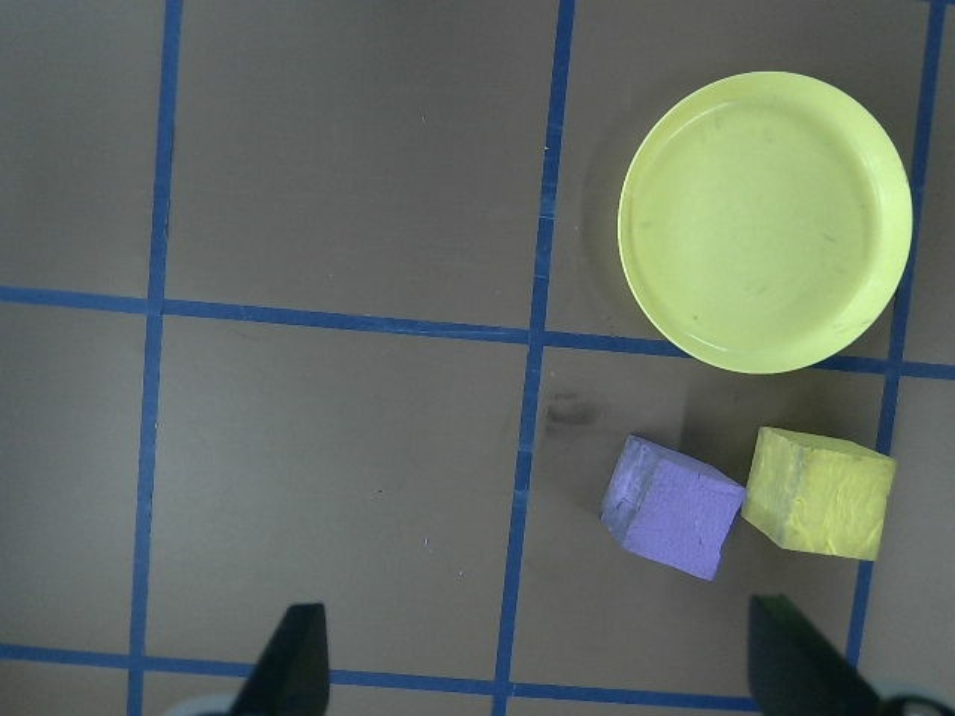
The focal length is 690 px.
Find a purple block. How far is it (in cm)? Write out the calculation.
Pixel: (672, 506)
Edge pixels: (609, 484), (728, 529)
Size in pixels = √((728 - 609)² + (529 - 484)²) = 127 px
Actual size ≈ 7.8 cm
Distance from the camera = focal length × actual size / size in pixels = 690 × 7.8 / 127 = 42.4 cm
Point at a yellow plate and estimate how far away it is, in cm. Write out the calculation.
Pixel: (764, 223)
Edge pixels: (764, 72), (764, 372)
Size in pixels = 372 - 72 = 300 px
Actual size ≈ 18.4 cm
Distance from the camera = focal length × actual size / size in pixels = 690 × 18.4 / 300 = 42.3 cm
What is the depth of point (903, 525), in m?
0.465
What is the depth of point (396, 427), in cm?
44.9
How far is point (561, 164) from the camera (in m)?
0.437
